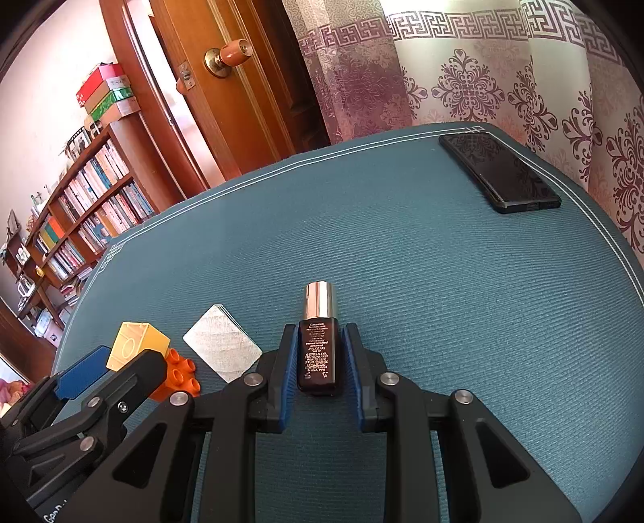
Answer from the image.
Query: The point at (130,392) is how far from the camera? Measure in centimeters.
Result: 6.7 cm
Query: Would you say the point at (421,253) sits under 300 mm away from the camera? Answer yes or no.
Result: yes
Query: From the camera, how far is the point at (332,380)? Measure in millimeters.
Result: 100 mm
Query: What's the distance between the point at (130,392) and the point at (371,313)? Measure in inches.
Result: 4.9 in
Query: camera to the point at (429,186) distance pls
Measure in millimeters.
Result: 198 mm
